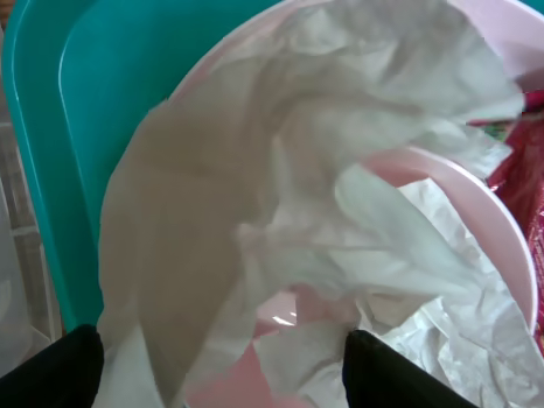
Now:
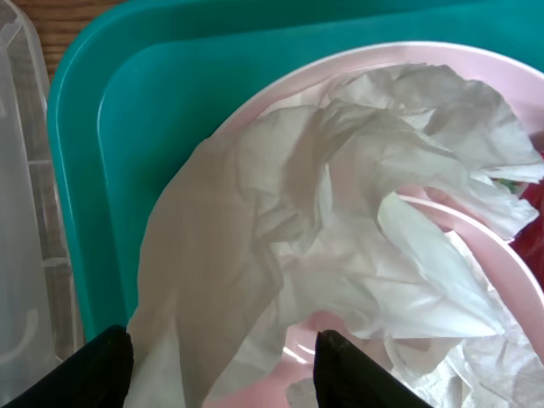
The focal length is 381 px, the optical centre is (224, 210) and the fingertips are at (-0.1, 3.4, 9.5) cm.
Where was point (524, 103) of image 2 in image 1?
[508, 41]
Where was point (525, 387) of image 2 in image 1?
[504, 334]
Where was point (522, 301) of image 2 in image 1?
[502, 248]
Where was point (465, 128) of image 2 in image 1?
[430, 62]
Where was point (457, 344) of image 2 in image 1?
[433, 298]
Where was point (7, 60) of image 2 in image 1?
out of view
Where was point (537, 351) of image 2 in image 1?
[518, 299]
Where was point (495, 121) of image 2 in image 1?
[463, 50]
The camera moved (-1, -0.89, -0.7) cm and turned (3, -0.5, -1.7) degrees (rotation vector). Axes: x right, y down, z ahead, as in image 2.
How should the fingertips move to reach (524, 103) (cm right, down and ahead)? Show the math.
In image 1: (508, 41)
Lens distortion: small
Without the rotation = (508, 41) rotated by (-3, 0.5, 1.7) degrees = (512, 72)
Parallax in y = 72 − 103 = -31 px
Pixels from centre = 72 − 210 = -138 px
Depth = (focal length × move down − pixels from centre × move ahead) ÷ parallax = (381 × (-0.89) − (-138) × (-0.7)) ÷ (-31) = (-339.09 − 96.6) ÷ (-31) = -435.69 ÷ (-31) = 14.1 cm
Right of the camera ≈ 11.3 cm
Down from the camera ≈ -4.1 cm
From the fingertips = (right, down, depth) − fingertips = (11.3, -4.1, 14.1) − (-0.1, 3.4, 9.5) = (11.4, -7.5, 4.6) cm
Between the fingers? no
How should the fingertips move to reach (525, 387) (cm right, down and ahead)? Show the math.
In image 1: (504, 334)
Lens distortion: small
Without the rotation = (504, 334) rotated by (-3, 0.5, 1.7) degrees = (510, 366)
Parallax in y = 366 − 387 = -21 px
Pixels from centre = 366 − 210 = 156 px
Depth = (focal length × move down − pixels from centre × move ahead) ÷ parallax = (381 × (-0.89) − 156 × (-0.7)) ÷ (-21) = (-339.09 − (-109.2)) ÷ (-21) = -229.89 ÷ (-21) = 10.9 cm
Right of the camera = (x − centre x) × depth ÷ focal length = (525 − 224) × 10.9 ÷ 381 = 8.6 cm
Down from the camera = (y − centre y) × depth ÷ focal length = (387 − 210) × 10.9 ÷ 381 = 5.1 cm
From the fingertips = (right, down, depth) − fingertips = (8.6, 5.1, 10.9) − (-0.1, 3.4, 9.5) = (8.7, 1.7, 1.4) cm
Between the fingers? no
